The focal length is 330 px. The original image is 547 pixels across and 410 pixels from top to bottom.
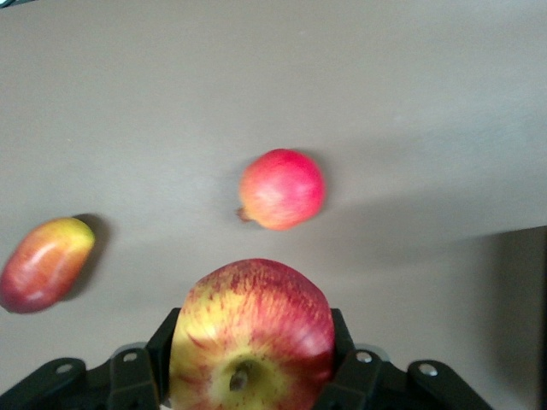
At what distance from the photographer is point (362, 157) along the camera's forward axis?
341 mm

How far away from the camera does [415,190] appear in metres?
0.342

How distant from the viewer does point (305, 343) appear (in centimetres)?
11.3

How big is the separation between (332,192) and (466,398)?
0.266 metres

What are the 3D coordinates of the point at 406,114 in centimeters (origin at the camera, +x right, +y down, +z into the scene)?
(13.2, -9.6, 33.4)

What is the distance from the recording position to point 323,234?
353 millimetres

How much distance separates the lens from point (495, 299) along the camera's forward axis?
13.70 inches

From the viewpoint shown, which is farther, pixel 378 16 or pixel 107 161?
pixel 107 161

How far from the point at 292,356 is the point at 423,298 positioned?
289 mm

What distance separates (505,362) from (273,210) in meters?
0.307

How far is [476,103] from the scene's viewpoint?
1.076 ft

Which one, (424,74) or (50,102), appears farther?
(50,102)

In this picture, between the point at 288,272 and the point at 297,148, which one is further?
the point at 297,148

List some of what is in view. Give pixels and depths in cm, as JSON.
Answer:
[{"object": "apple", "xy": [251, 337], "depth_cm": 11.1}]

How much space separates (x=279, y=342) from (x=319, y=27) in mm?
318

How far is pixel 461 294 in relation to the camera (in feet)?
1.148

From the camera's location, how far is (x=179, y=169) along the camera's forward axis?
0.356 meters

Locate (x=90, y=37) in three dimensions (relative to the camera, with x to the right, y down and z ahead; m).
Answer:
(-0.197, -0.182, 0.347)
